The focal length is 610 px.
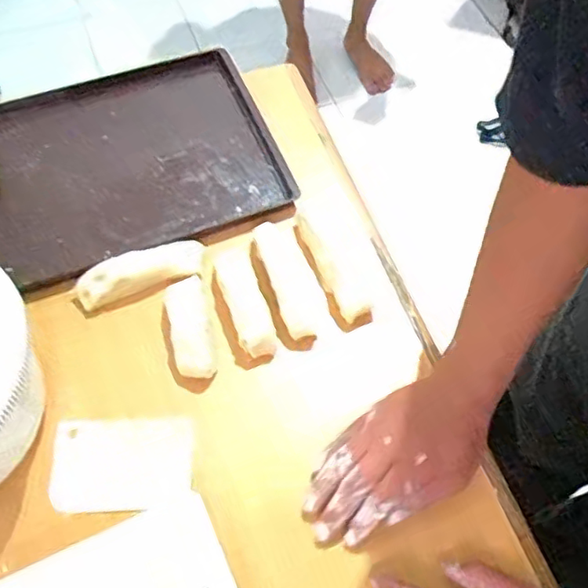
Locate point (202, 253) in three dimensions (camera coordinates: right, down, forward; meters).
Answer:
(-0.090, -0.040, 0.601)

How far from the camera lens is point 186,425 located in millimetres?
528

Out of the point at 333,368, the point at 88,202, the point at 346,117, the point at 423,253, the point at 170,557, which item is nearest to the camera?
the point at 170,557

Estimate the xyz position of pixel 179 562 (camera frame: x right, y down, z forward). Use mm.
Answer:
(-86, 203, 461)

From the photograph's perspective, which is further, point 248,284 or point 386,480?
point 248,284

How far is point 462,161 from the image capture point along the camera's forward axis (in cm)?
196.0

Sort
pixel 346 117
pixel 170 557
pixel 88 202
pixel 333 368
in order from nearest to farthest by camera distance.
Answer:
pixel 170 557, pixel 333 368, pixel 88 202, pixel 346 117

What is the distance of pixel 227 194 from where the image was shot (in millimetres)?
649

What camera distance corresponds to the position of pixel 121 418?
0.527 m

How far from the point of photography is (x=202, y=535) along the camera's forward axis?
18.77 inches

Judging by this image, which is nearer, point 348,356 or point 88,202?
point 348,356

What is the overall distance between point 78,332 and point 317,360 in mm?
225

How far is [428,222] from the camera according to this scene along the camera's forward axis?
1991 millimetres

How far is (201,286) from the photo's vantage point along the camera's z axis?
22.82 inches

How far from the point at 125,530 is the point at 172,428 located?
0.297ft

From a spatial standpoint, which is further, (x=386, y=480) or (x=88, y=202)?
(x=88, y=202)

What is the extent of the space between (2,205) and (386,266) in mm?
403

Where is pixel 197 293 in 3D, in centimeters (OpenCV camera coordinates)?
(-9.1, 0.0, 57.5)

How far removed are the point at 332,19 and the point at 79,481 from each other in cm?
165.1

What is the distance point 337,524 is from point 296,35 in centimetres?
156.7

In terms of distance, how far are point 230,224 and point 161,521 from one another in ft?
0.944

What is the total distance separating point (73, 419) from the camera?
52.5 centimetres

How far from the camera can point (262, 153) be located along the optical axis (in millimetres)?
671
